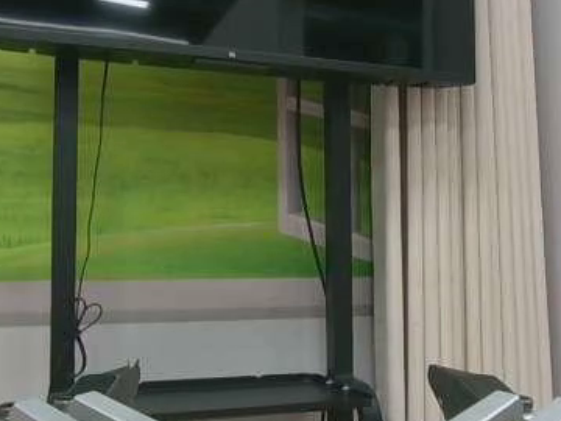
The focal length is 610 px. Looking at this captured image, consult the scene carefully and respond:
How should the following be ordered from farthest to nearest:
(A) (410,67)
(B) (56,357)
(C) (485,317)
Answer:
(C) (485,317), (A) (410,67), (B) (56,357)

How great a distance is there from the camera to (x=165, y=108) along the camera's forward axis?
124.0 centimetres

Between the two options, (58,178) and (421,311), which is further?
(421,311)

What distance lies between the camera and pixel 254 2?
3.467 ft

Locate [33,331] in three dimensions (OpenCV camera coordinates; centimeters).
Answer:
(-47.0, 23.1, 113.0)

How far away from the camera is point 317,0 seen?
1.098m

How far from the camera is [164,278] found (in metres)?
1.210

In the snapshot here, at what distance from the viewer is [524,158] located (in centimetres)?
131.4

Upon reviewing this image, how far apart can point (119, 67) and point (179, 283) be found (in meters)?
0.447

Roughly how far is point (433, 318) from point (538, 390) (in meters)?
0.260

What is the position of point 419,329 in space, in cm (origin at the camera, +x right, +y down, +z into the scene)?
(27.5, 23.8, 120.7)

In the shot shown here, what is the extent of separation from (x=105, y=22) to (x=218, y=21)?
0.187 m

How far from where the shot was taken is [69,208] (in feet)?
3.389

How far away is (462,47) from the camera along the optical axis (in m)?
1.190

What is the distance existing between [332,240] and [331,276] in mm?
71

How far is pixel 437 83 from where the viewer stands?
3.894ft

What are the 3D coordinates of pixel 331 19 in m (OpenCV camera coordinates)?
(0.089, -0.338, 1.103)

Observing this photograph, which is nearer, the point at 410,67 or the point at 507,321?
the point at 410,67

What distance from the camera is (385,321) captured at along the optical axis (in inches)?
48.00

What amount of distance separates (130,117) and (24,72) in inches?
8.51

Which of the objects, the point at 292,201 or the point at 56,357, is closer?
the point at 56,357

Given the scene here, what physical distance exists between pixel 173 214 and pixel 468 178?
609 mm

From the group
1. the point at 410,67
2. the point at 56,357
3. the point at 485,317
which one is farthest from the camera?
the point at 485,317
